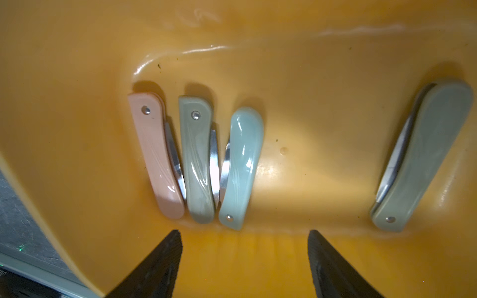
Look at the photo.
jaw alignment to the pale blue folding fruit knife seen at (246, 141): right by 0.2 centimeters; up by 3.9 centimeters
the pale blue folding fruit knife seen at (246, 141) along-axis offset from the gripper tips: 4.1 centimeters
